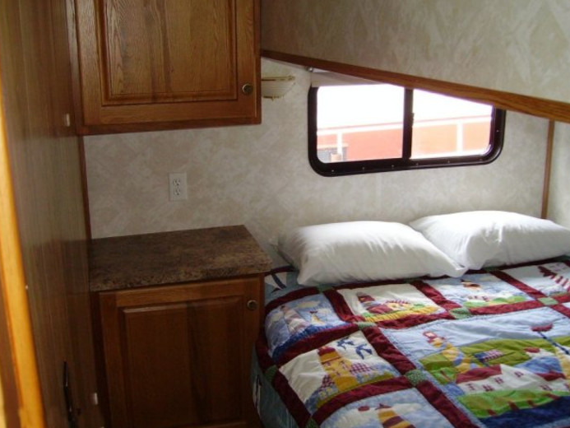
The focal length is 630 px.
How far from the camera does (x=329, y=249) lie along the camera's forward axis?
2.49 metres

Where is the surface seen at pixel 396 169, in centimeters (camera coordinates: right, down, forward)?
(51, -21, 293)

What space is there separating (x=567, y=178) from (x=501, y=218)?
0.51 m

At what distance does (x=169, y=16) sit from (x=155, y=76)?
0.67 feet

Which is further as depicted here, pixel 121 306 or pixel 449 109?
pixel 449 109

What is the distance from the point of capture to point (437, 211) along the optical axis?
119 inches

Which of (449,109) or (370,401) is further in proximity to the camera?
(449,109)

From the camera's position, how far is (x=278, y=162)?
2.76 m

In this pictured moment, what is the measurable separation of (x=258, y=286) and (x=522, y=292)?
102cm

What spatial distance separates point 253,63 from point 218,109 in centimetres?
20

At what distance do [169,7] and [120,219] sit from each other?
0.92m

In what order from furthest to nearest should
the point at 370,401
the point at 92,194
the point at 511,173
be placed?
the point at 511,173 > the point at 92,194 > the point at 370,401

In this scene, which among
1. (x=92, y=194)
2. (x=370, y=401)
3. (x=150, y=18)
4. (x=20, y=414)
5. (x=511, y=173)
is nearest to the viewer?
(x=20, y=414)

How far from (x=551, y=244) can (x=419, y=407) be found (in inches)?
53.1

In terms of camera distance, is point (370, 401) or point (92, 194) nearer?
point (370, 401)

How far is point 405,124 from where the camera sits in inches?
114

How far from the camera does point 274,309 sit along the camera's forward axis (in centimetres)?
236

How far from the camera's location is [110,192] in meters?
2.59

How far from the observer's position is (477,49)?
3.09ft

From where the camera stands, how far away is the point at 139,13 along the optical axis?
2095 millimetres

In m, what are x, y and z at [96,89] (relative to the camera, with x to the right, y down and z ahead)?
(-0.63, -0.42, 2.12)

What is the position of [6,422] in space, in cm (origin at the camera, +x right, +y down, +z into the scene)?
(-23, 17, 53)

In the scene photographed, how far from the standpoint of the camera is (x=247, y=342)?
2355mm
